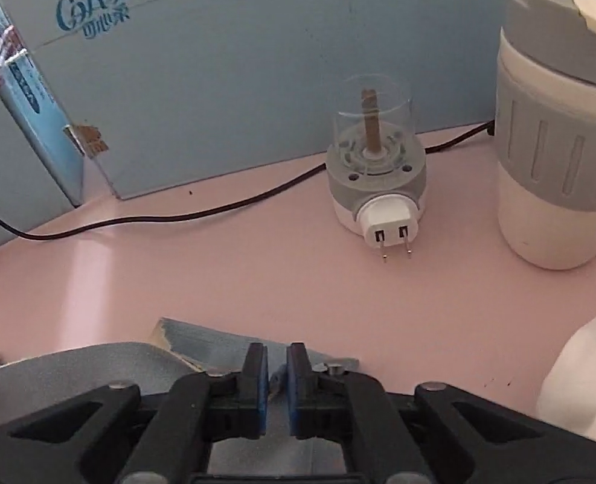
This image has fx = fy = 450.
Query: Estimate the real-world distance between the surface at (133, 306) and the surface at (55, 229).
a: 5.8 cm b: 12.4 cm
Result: b
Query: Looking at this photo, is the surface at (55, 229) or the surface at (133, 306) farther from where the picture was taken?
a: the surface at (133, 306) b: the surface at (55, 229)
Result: b
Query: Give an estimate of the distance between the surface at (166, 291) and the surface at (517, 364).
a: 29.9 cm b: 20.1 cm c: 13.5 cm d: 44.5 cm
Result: b
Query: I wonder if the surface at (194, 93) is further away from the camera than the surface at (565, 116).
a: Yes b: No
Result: a
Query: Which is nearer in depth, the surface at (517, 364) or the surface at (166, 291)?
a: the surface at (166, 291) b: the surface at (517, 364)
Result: b
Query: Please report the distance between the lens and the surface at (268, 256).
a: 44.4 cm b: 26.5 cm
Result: b
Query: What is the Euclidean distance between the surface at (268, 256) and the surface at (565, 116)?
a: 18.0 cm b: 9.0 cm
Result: a
